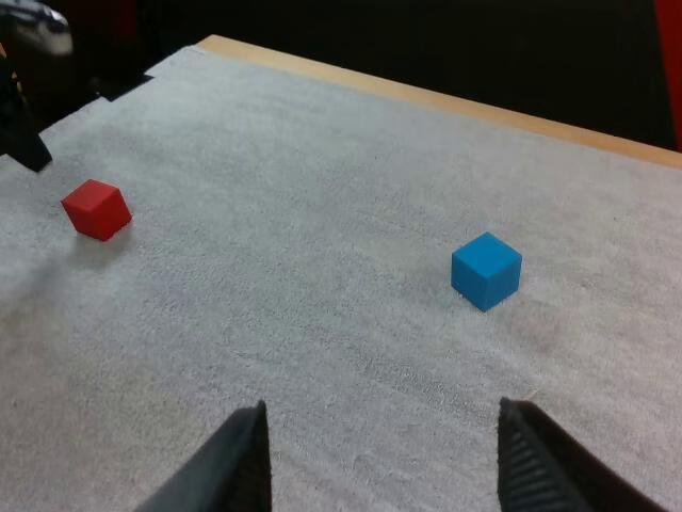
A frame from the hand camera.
direct distance point (535, 89)–point (296, 251) (m) ... 0.510
point (287, 425) observed depth (m) ... 0.469
point (183, 74) depth value (m) ... 0.870
point (296, 251) or point (664, 81) farther away ... point (664, 81)
point (535, 89) camera range (m) ... 0.928
